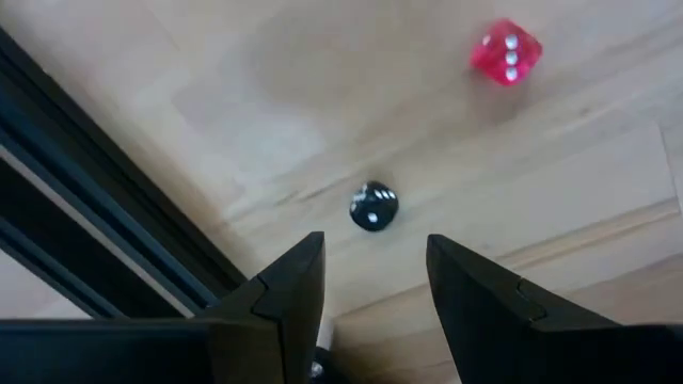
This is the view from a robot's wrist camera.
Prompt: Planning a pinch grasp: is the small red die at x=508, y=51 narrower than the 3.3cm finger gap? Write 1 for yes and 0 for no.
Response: 1

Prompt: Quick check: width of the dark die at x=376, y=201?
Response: 1.8cm

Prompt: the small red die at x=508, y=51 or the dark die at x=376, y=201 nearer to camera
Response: the small red die

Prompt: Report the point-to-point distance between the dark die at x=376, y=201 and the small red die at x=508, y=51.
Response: 6.7cm

